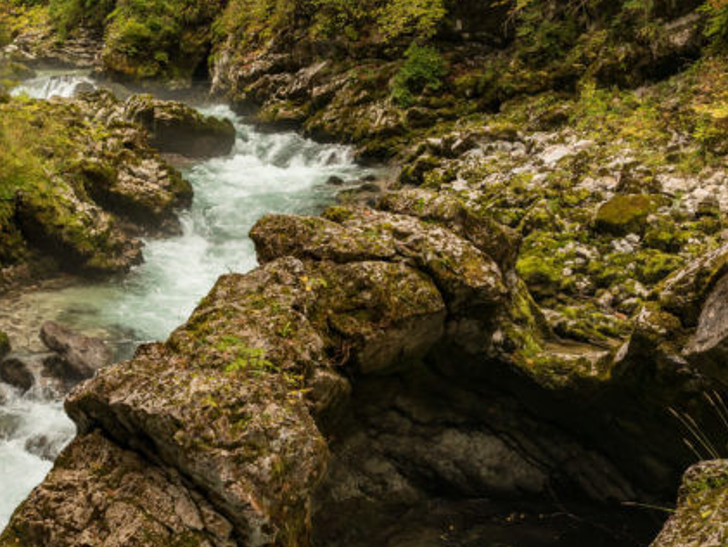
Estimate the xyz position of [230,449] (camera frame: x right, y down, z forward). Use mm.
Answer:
(-984, 1277, 5812)

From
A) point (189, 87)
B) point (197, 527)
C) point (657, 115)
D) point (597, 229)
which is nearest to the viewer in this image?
point (197, 527)

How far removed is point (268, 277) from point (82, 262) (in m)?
4.73

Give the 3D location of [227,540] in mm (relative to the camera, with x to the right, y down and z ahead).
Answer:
(-972, 1877, 5590)

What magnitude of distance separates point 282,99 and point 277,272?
37.3 ft

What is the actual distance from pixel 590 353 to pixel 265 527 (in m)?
3.87

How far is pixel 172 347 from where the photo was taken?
6569mm

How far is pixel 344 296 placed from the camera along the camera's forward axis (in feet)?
24.3

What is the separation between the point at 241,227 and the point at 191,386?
7.17 m

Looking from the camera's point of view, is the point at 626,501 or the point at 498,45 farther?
the point at 498,45

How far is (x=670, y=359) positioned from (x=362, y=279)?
105 inches

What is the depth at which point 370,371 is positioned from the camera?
757 cm

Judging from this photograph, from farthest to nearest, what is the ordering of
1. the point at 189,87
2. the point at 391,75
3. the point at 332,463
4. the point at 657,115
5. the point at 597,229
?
the point at 189,87
the point at 391,75
the point at 657,115
the point at 597,229
the point at 332,463

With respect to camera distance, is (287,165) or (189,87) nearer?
(287,165)

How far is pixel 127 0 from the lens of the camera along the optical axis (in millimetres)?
24332

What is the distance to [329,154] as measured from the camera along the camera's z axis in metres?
15.8

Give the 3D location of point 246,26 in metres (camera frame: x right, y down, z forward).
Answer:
(-3.11, -6.29, 20.91)

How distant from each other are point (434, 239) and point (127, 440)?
3.62 meters

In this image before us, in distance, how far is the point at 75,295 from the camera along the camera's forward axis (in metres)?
10.4

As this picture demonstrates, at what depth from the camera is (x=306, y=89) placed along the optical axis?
18051mm

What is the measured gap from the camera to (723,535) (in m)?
5.43

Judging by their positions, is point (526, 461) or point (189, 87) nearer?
point (526, 461)

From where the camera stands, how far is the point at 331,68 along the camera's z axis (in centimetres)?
1820
